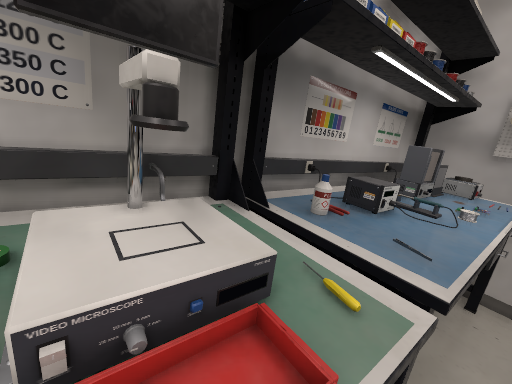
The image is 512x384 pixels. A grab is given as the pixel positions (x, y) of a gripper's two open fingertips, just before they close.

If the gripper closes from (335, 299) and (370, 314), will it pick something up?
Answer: No

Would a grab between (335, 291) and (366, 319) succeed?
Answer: No

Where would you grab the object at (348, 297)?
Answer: [[330, 302], [369, 305]]

